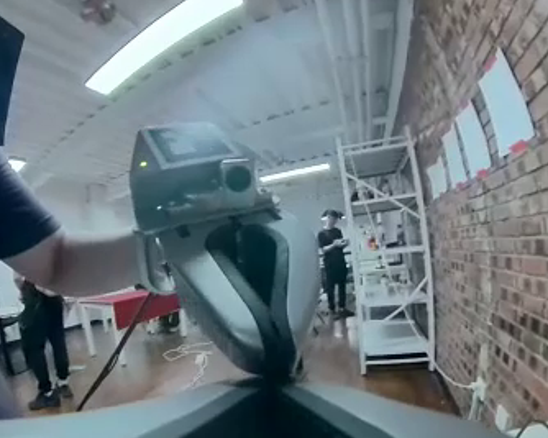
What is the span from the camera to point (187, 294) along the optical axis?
11.1 cm

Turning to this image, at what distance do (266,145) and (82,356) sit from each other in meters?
3.651

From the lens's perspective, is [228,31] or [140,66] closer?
[140,66]

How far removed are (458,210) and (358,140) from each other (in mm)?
2486

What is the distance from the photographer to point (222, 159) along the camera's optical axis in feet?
0.557

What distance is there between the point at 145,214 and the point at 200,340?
325.1 centimetres

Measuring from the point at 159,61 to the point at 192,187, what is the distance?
258.4 centimetres

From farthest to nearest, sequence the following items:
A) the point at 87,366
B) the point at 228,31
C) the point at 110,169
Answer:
the point at 110,169 → the point at 87,366 → the point at 228,31

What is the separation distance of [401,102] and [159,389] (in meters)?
3.278

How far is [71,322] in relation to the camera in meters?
3.226

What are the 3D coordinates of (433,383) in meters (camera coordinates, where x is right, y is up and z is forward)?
(1.163, -1.152, 1.368)

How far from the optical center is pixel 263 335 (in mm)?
85

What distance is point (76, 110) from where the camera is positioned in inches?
93.01

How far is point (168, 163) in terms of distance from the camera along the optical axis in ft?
0.510

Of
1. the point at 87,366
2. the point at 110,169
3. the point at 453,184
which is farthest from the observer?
the point at 110,169

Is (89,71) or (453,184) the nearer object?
(453,184)

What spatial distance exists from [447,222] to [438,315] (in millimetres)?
716

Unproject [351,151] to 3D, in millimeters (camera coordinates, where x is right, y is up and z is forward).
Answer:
(633, 556, 1968)

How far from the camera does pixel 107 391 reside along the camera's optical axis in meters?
1.669

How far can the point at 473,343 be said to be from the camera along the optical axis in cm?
92.1

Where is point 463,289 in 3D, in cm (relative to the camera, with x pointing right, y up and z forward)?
(100.7, -35.2, 109.0)

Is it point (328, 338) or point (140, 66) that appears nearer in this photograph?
point (140, 66)

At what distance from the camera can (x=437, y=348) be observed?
150.7cm
